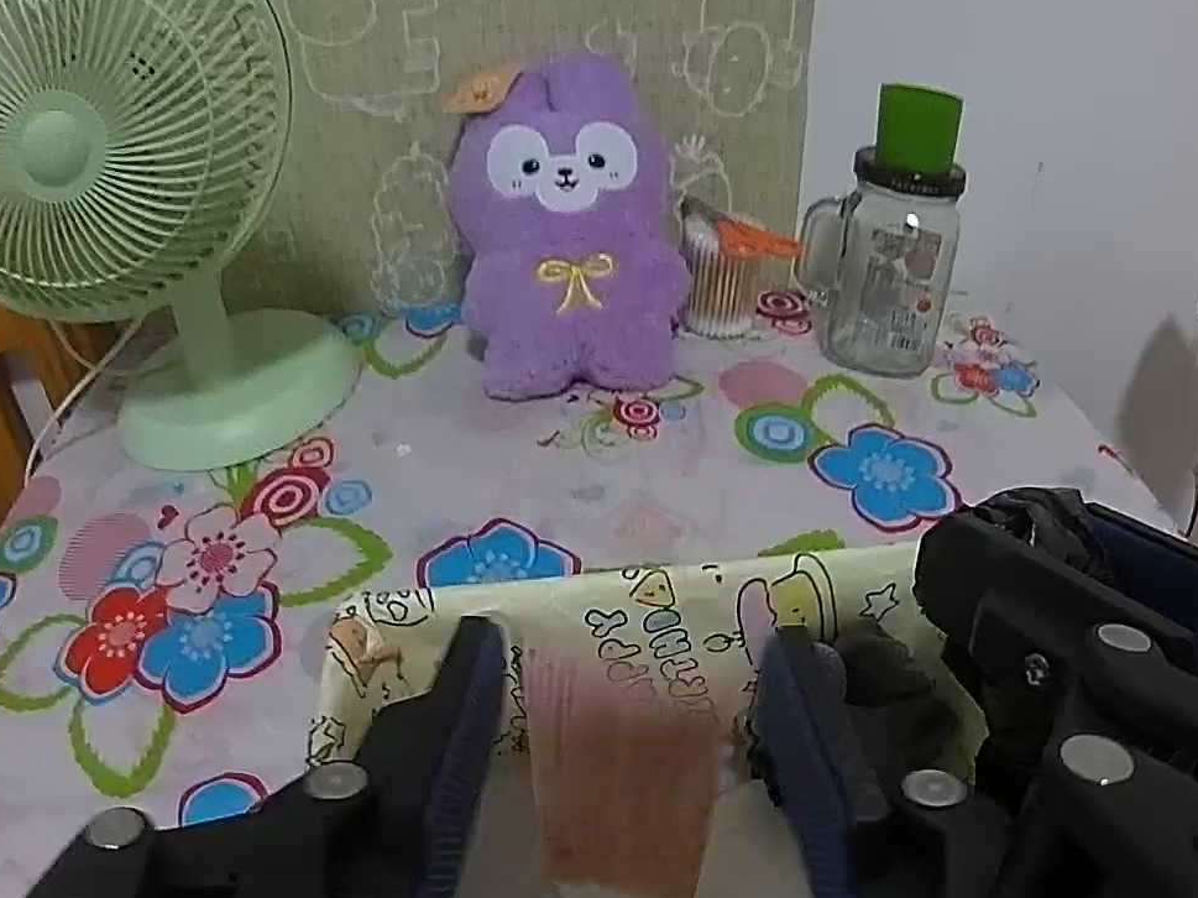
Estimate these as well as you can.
If you swept your gaze across the photo from one side edge to the other, which edge, left or right, should you start from to reach the green fan as early as possible?
=> left
When the green fan is pulled away from the purple plush, which side of the green fan goes first, left or right?
=> left
In a camera coordinate system whose z axis points into the scene, would the green fan sit at a higher z than the purple plush?
=> no
Rebuilding this photo as paper cutout layers, should the green fan be placed in front of the purple plush?
=> yes
